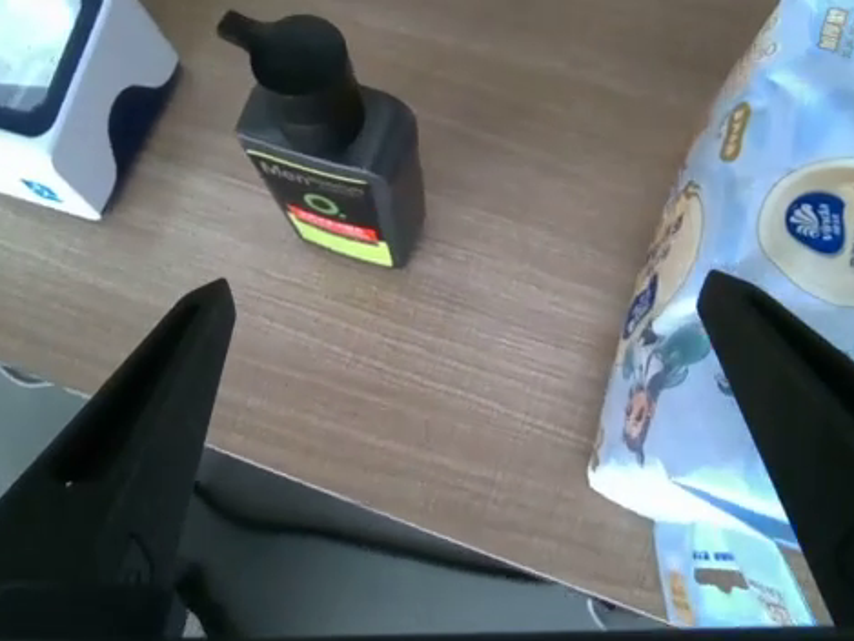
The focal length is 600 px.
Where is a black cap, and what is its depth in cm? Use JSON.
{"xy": [295, 46], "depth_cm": 20.3}
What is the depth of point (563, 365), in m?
0.300
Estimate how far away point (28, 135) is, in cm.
28.8
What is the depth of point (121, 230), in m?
0.330
